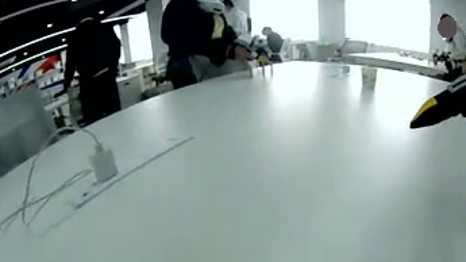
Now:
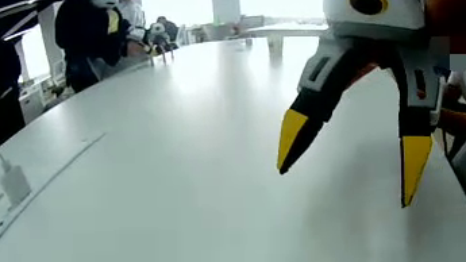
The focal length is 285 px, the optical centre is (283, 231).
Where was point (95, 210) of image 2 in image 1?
[173, 203]
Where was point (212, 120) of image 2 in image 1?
[294, 144]
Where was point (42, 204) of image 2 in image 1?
[126, 186]
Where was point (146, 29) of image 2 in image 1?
[251, 38]
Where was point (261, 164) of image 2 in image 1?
[325, 194]
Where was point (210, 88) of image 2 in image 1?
[299, 111]
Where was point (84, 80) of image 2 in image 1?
[184, 77]
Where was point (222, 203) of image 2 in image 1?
[281, 222]
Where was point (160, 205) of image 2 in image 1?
[229, 212]
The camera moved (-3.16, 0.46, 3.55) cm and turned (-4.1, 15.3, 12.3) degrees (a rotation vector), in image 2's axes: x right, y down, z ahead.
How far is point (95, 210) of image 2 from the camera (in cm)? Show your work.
Match in image 1: (173, 203)
Lens distortion: too large to triangulate
Depth: about 27.4 cm
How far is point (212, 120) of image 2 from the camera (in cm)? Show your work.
Match in image 1: (294, 144)
Lens distortion: too large to triangulate
Depth: about 43.7 cm
